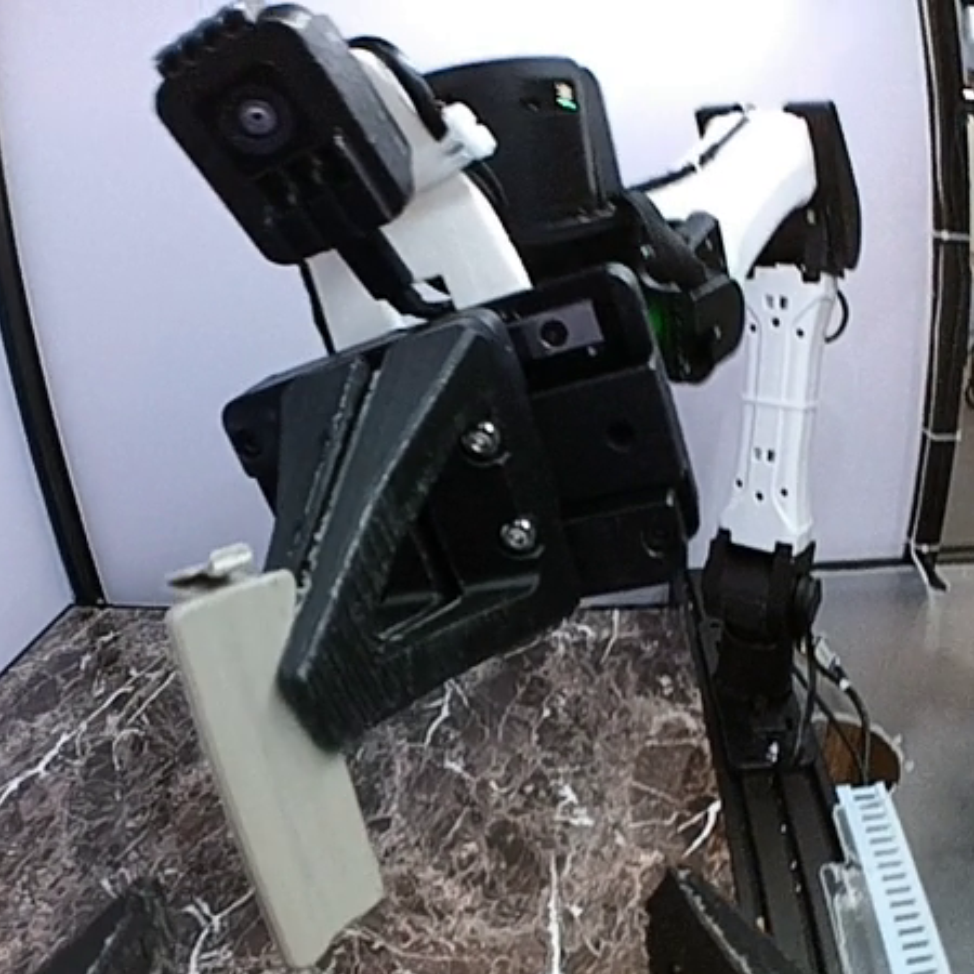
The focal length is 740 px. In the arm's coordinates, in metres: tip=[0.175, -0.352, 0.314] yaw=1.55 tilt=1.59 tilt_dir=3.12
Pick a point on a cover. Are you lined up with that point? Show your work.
Cover: pixel (275, 767)
Going straight down, the gripper lands: below the picture
Error right in the picture ≈ -0.016 m
Error up in the picture ≈ 0.010 m
Picture right, in the arm's axes = (cos(yaw), sin(yaw)) = (cos(1.55), sin(1.55)) = (0.021, 1.000)
Picture up, in the arm's axes = (-sin(yaw), cos(yaw)) = (-1.000, 0.021)
Move = error right * picture right + error up * picture up = -0.016 * (0.021, 1.000) + 0.010 * (-1.000, 0.021) = (-0.010, -0.016) m
Target = tip + move = (0.175, -0.352) + (-0.010, -0.016) = (0.165, -0.368) m
Distance to move = sqrt((-0.010)^2 + (-0.016)^2) = 0.019 m
Lined up (within 0.02 m)? 0.019 < 0.02, so yes
